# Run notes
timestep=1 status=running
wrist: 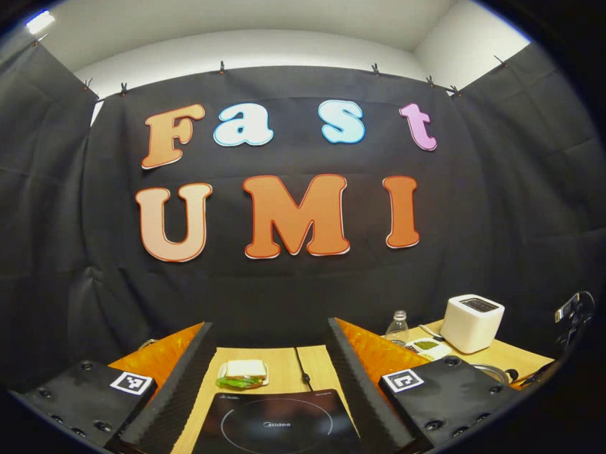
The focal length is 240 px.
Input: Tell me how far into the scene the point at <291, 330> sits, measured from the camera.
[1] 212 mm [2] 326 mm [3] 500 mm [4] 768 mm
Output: 4
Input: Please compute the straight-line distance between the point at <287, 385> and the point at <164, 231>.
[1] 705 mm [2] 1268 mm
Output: 1
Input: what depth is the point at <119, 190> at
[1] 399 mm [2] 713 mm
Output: 2
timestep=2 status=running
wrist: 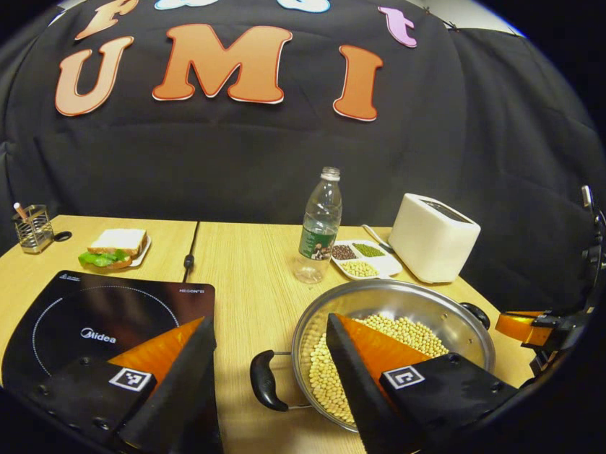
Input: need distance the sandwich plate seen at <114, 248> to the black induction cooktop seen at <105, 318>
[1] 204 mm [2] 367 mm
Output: 1
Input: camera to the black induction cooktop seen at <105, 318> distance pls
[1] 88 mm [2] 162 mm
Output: 2
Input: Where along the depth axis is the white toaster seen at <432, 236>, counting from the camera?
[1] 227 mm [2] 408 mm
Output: 2
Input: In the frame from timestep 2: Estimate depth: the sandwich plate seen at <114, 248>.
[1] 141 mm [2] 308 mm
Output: 2
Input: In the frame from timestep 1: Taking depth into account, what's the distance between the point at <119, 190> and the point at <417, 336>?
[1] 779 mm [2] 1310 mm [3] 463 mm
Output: 2
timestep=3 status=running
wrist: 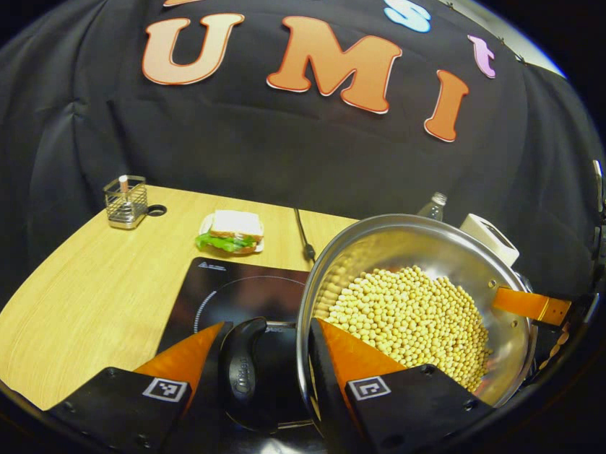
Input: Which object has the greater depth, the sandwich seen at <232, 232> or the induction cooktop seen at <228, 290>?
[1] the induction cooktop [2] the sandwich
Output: 2
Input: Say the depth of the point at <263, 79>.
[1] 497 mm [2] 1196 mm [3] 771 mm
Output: 1
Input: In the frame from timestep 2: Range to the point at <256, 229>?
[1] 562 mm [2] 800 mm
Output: 1
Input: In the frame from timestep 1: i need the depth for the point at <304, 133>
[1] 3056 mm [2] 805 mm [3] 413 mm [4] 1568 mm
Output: 2
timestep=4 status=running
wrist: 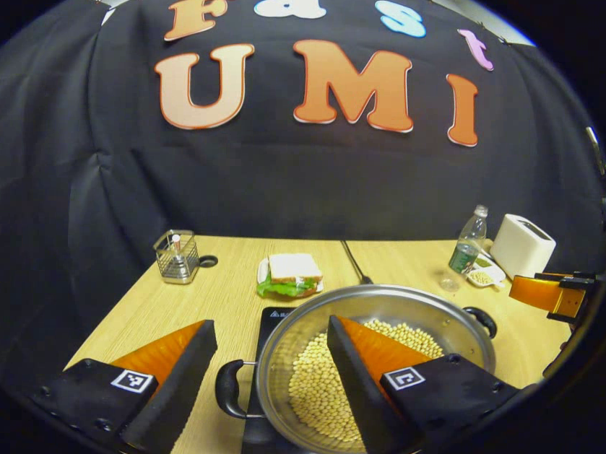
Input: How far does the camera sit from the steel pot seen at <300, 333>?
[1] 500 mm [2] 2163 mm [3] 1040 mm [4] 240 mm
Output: 4
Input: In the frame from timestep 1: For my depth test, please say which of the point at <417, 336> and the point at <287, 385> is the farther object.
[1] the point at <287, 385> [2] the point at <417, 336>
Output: 2
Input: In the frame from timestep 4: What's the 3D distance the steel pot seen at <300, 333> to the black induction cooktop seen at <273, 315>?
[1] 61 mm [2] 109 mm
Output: 2
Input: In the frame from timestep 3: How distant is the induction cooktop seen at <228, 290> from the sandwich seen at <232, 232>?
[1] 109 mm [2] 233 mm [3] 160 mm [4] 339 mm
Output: 3
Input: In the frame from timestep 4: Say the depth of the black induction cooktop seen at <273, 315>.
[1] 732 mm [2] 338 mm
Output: 2
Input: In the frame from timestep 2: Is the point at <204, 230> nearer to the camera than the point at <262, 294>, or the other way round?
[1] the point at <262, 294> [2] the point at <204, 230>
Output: 1
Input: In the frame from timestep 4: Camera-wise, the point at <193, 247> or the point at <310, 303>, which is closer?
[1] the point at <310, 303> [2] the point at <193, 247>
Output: 1
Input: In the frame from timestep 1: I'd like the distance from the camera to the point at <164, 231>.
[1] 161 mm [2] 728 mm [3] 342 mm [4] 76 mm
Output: 2
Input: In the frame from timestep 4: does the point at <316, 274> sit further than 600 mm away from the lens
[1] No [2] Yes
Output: 1
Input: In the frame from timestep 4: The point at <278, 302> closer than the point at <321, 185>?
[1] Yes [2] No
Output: 1
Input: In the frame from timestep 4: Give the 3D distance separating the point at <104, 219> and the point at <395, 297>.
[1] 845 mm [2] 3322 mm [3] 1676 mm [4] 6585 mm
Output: 1
